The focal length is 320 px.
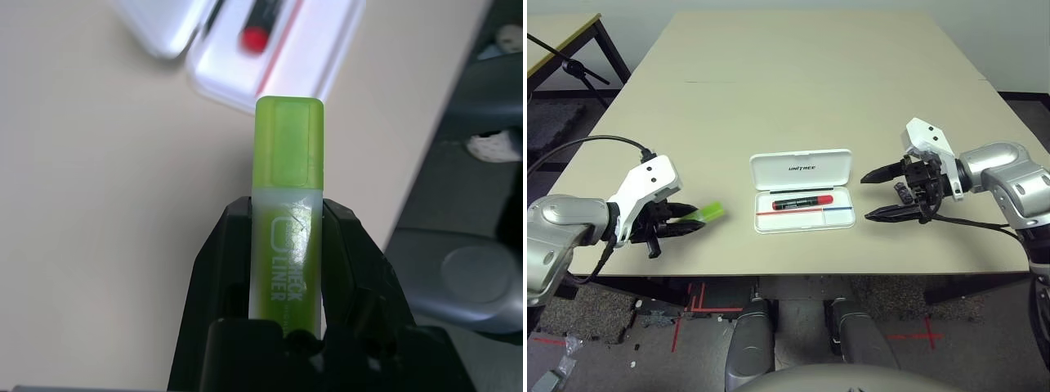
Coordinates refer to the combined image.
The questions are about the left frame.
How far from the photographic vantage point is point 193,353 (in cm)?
6.3

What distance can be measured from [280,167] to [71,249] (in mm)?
147

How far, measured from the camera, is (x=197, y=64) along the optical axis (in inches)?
8.10

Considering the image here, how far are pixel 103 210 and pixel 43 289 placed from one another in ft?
0.181

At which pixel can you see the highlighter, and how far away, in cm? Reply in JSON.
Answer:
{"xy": [287, 204], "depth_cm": 10.3}

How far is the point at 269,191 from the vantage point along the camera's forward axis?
104 mm

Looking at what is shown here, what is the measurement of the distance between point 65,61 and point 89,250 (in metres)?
0.127

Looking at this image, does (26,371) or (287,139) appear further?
(26,371)

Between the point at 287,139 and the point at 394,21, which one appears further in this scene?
the point at 394,21

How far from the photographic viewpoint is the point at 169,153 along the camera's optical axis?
19.7 centimetres

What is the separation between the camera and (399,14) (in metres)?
0.216

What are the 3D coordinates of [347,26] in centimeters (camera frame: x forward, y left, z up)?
(21.4, -5.8, 11.4)

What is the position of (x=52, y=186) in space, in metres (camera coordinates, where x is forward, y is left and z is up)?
(0.193, 0.126, 0.007)

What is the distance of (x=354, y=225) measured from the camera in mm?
98

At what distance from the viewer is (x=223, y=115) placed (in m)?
0.201

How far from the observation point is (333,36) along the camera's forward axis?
210 mm

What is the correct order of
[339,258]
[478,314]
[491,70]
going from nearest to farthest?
[339,258] → [478,314] → [491,70]

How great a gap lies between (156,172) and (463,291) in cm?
29.0
